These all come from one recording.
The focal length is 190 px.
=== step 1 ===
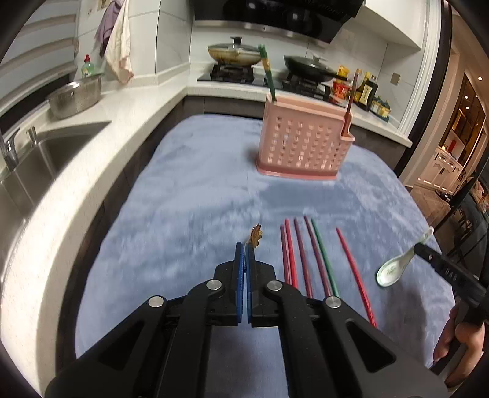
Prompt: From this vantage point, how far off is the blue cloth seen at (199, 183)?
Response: ~32.2 cm

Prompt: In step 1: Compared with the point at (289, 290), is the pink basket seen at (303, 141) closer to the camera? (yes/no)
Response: no

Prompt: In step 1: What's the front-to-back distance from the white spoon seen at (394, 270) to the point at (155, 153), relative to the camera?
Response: ~19.0 cm

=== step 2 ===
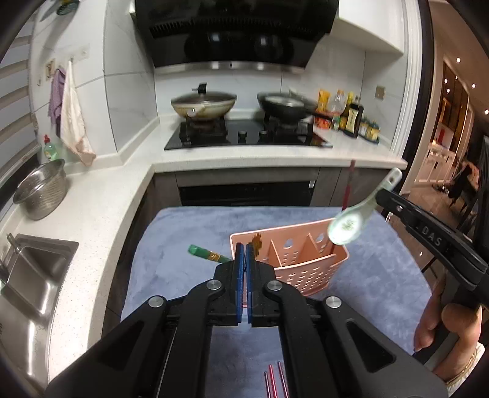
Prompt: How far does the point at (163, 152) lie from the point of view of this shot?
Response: ~70.0 cm

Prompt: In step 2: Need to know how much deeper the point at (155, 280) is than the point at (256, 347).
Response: ~9.3 cm

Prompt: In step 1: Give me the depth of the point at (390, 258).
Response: ~24.9 cm

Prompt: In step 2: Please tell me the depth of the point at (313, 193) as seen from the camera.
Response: ~85.3 cm

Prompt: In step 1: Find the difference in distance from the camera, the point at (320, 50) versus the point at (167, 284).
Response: ~74.8 cm

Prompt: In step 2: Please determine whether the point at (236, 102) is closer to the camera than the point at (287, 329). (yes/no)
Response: no

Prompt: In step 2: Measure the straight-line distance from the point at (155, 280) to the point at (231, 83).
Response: ~110.1 cm

